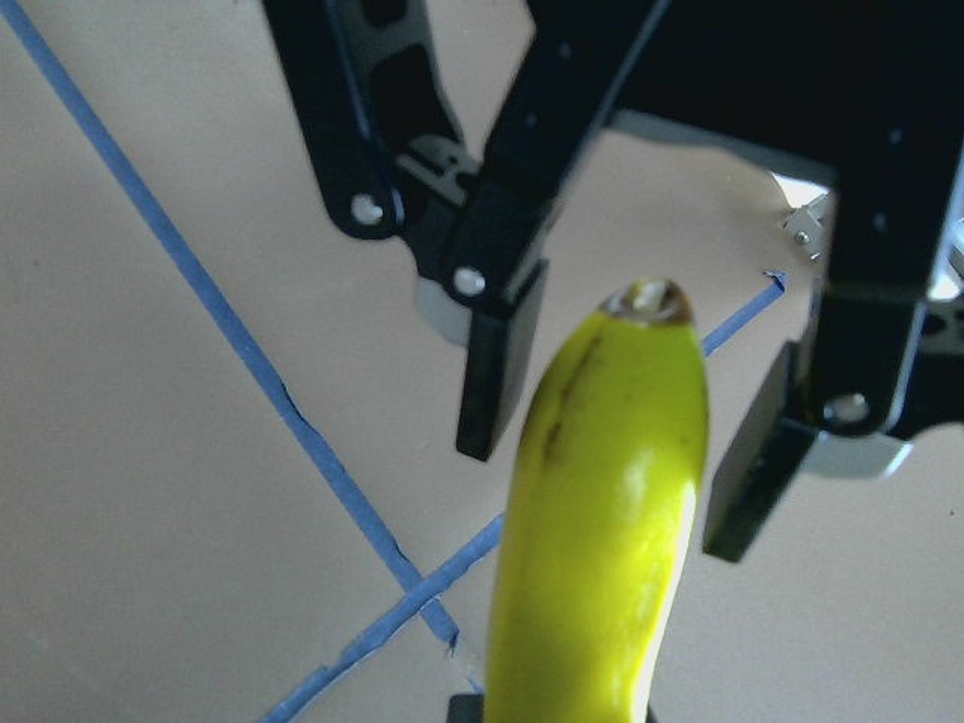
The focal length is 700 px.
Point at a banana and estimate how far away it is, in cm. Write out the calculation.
Pixel: (610, 458)
Edges: (511, 488), (692, 524)
Apparent size = sqrt((692 - 511)^2 + (524 - 488)^2) = 185 px
Real size: about 3.2 cm
Depth = focal length * real size / apparent size = 700 * 3.2 / 185 = 12.1 cm
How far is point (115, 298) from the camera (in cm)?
30.0
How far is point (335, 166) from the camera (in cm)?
11.3
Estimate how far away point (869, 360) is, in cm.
10.2
